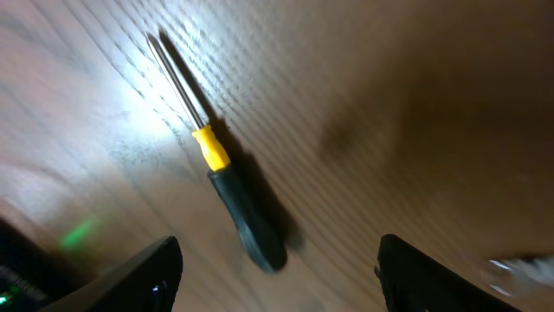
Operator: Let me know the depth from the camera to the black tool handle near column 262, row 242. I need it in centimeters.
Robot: 16.7 cm
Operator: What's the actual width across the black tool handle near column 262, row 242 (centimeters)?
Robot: 1.7 cm
